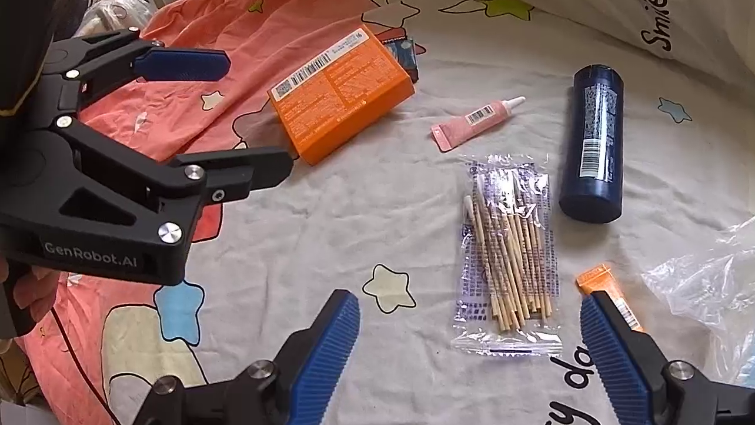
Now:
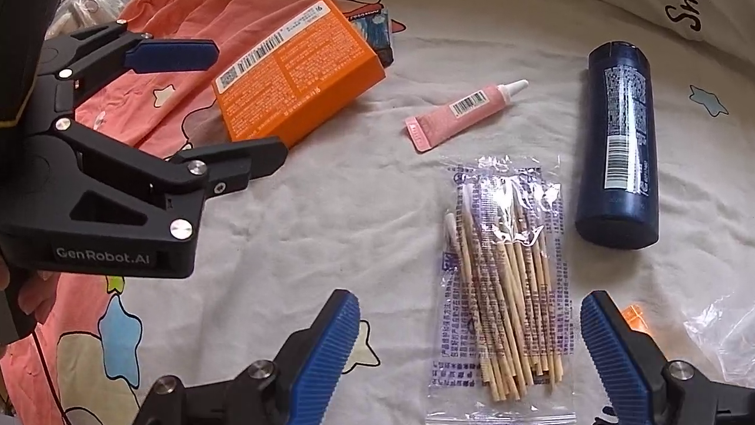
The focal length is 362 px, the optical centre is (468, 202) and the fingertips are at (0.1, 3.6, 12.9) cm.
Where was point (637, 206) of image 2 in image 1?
[605, 190]
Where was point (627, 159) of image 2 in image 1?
[598, 156]
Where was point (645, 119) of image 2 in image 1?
[614, 126]
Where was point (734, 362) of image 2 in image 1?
[681, 303]
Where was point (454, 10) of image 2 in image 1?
[466, 36]
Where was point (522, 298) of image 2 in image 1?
[520, 254]
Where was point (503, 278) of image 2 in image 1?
[506, 240]
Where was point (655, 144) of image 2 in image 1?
[622, 145]
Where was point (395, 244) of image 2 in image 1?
[426, 218]
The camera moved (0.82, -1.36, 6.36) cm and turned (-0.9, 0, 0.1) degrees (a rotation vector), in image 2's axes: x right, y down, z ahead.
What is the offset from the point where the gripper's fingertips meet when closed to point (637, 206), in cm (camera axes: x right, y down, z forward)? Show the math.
Match in image 1: (605, 190)
Lens distortion: too large to triangulate
Estimated depth ≈ 15.0 cm
Right of the camera ≈ 7.6 cm
Down from the camera ≈ 0.2 cm
From the fingertips = (right, down, depth) - fingertips = (7.6, 0.2, 15.0) - (0.1, 3.6, 12.9) = (7.5, -3.4, 2.1) cm
Between the fingers? no
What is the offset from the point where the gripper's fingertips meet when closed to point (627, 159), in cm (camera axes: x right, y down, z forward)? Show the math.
Match in image 1: (598, 156)
Lens distortion: too large to triangulate
Estimated depth ≈ 16.0 cm
Right of the camera ≈ 7.6 cm
Down from the camera ≈ -2.1 cm
From the fingertips = (right, down, depth) - fingertips = (7.6, -2.1, 16.0) - (0.1, 3.6, 12.9) = (7.5, -5.7, 3.1) cm
Between the fingers? no
